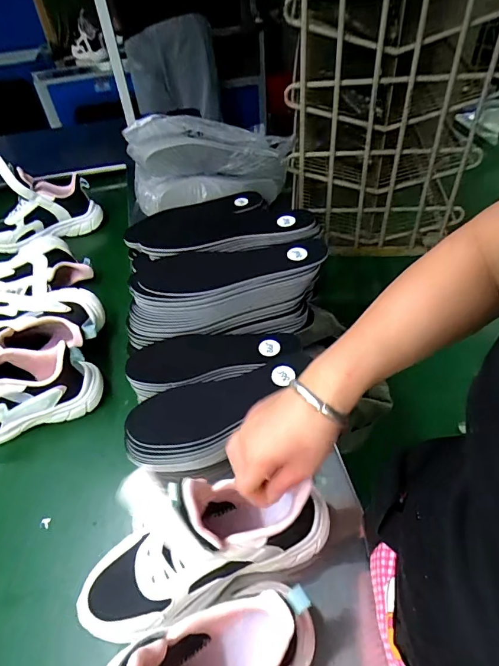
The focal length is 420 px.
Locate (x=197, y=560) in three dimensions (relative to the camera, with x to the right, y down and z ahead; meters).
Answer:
(-0.045, 0.193, 0.349)

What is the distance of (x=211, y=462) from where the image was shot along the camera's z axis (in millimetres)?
454

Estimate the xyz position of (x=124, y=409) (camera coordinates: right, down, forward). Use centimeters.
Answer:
(-17.9, 11.0, 59.3)

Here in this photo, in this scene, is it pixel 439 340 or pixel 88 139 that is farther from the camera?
pixel 88 139

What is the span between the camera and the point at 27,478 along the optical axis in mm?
530

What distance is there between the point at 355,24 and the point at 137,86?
1.203 m

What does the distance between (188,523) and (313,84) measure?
141.7 cm

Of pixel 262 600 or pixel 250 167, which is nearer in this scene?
pixel 262 600

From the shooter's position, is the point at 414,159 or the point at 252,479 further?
the point at 414,159

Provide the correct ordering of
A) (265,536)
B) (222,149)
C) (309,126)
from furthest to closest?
(309,126)
(222,149)
(265,536)

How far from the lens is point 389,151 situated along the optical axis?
149.8 cm

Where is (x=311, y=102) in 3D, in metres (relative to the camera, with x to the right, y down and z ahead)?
(0.203, -0.751, 1.389)

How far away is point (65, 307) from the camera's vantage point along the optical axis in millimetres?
627

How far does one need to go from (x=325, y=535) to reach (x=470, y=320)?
243 mm

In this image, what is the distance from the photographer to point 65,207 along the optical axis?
88.7 cm

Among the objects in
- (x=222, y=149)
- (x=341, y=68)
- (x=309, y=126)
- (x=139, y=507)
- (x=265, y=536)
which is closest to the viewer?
(x=139, y=507)

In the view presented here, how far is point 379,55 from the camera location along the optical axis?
126.2 cm

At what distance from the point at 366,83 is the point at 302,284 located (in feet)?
3.640

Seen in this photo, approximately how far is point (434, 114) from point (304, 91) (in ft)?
1.440

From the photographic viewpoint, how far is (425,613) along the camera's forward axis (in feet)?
0.825

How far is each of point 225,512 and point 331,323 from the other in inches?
36.00

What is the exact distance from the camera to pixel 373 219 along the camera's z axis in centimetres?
166.5

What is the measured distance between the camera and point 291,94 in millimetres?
1387
